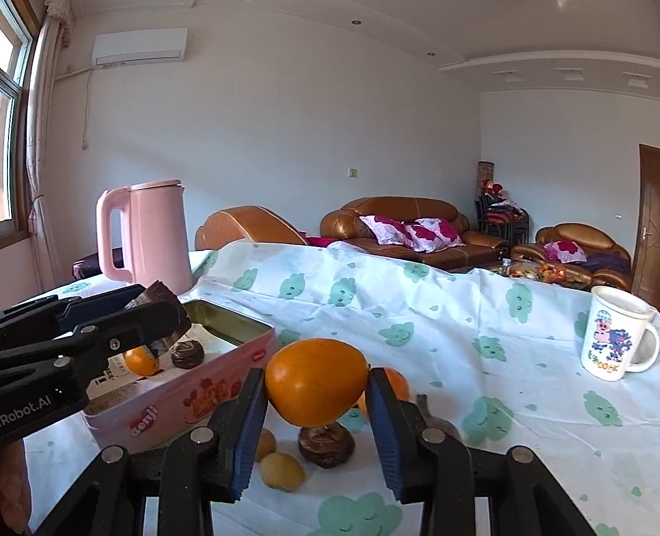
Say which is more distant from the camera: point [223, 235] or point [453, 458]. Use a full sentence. When point [223, 235] and point [453, 458] are compared by camera distance, the farther is point [223, 235].
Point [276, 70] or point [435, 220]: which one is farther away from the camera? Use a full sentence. Given point [276, 70] and point [435, 220], the farther one from the lens is point [435, 220].
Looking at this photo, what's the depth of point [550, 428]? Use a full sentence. Point [550, 428] has a depth from the camera of 19 centimetres.
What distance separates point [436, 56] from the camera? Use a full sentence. The z-distance from the camera to point [436, 56] is 316 centimetres.
